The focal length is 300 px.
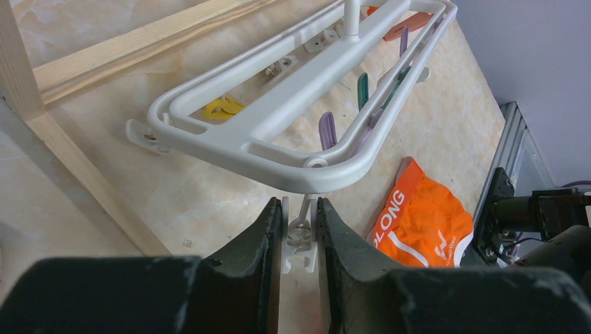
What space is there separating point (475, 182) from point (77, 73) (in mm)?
584

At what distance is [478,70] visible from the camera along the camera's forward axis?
61.3cm

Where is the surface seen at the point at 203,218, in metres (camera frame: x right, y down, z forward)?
(-0.081, 0.043, 0.250)

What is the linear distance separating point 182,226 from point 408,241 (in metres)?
0.278

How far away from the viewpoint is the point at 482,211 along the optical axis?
0.533 meters

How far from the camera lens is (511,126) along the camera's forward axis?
674 mm

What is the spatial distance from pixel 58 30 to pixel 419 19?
346 mm

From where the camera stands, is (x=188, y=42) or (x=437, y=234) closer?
(x=188, y=42)

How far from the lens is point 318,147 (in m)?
0.333

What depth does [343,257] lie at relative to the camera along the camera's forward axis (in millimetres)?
79

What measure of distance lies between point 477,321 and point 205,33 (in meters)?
0.297

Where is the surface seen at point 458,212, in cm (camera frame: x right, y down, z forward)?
(24.0, 6.9, 45.3)

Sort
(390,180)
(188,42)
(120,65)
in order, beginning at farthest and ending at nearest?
(390,180) > (188,42) > (120,65)

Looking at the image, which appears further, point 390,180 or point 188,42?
point 390,180

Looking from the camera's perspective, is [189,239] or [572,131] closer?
[189,239]

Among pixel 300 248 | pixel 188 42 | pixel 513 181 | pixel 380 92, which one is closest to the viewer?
pixel 300 248

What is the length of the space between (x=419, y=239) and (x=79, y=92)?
15.53 inches

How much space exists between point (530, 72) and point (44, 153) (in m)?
0.829

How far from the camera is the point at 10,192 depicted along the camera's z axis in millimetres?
183

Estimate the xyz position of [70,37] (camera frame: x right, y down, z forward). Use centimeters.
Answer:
(-16.4, -9.3, 21.2)

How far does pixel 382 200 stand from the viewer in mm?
385

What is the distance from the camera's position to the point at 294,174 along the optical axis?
131mm

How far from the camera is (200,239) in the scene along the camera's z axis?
246 millimetres
